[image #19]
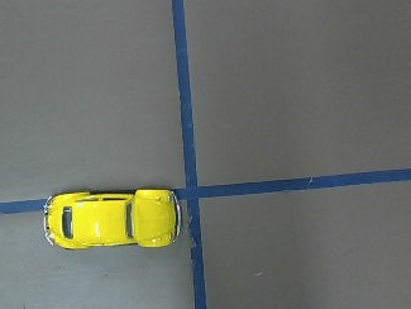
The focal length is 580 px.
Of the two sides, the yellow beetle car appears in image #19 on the left.
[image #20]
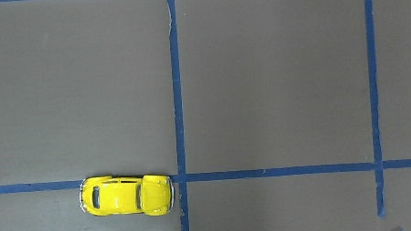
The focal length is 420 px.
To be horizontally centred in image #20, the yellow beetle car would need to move right.
